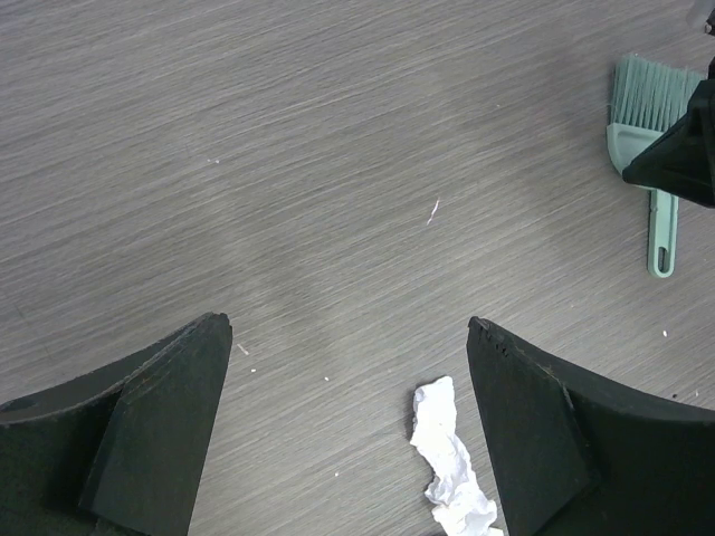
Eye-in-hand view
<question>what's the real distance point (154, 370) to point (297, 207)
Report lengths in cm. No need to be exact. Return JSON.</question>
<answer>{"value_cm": 26}</answer>
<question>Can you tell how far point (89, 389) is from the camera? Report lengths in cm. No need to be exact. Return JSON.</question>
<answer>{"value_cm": 8}</answer>
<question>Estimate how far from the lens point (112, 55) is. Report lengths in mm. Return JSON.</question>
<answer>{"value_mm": 327}</answer>
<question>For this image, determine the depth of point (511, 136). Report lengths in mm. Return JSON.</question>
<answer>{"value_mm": 378}</answer>
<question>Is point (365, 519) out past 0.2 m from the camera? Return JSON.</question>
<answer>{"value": true}</answer>
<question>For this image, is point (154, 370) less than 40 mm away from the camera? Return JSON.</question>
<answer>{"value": false}</answer>
